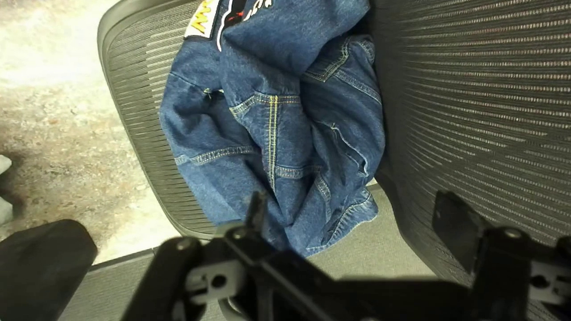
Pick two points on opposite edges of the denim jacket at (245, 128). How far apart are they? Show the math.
True span ≈ 33.7 cm
Opposite edges: (163, 128), (384, 128)
Apparent span = 384 − 163 = 221 px
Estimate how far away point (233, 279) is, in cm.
11.6
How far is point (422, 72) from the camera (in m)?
0.383
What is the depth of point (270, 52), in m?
0.425
